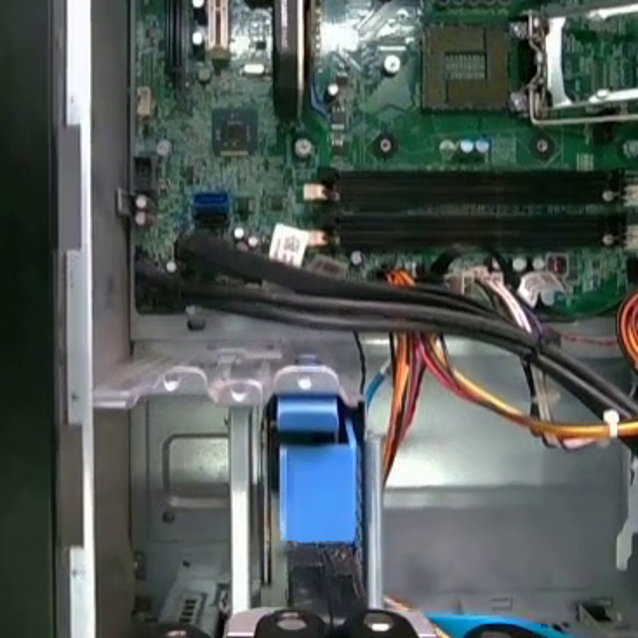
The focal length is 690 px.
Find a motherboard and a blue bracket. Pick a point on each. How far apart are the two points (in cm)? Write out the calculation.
Motherboard: pixel (412, 72), depth ≈ 32.6 cm
Blue bracket: pixel (320, 451), depth ≈ 18.6 cm
Difference in the image plane ≈ 15.7 cm
Depth difference = 32.6 - 18.6 = 14.0 cm
Distance = √(difference in the image plane² + depth difference²) = √(15.7² + 14.0²) = 21.0 cm
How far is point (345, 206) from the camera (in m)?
0.322
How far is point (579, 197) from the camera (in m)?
0.321
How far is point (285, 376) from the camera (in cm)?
18.5
